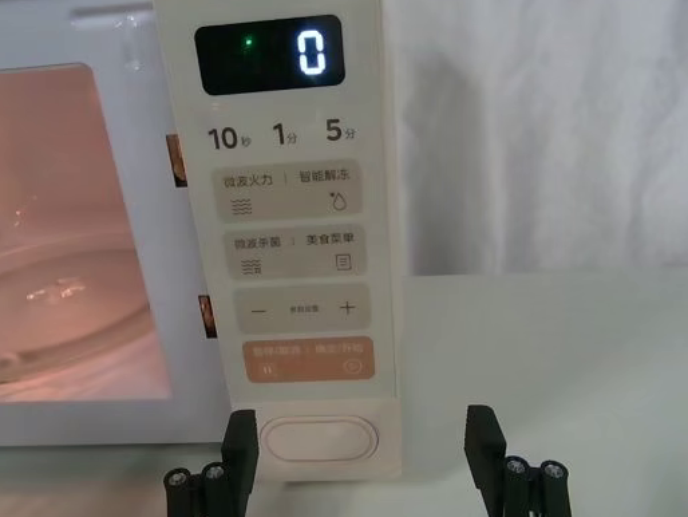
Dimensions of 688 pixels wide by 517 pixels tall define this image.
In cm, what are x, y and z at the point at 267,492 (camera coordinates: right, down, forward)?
(-4.1, 12.5, 28.2)

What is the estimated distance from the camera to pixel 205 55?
0.186 metres

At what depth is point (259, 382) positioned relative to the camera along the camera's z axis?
0.801 feet

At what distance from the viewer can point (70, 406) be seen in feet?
0.950

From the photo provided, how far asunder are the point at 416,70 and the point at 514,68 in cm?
9.2

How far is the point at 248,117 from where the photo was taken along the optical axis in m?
0.195

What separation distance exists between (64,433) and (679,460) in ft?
1.111

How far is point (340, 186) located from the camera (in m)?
0.205

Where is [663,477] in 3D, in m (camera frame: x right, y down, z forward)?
(0.165, 0.113, 0.275)

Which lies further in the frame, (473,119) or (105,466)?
(473,119)

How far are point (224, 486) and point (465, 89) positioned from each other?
1.475 feet

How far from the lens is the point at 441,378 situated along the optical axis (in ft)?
1.178

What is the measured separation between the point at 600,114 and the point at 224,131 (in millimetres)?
433

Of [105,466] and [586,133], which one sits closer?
[105,466]

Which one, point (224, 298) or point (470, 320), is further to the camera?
point (470, 320)

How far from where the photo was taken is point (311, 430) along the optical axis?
254 millimetres

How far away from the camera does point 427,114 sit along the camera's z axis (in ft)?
1.702
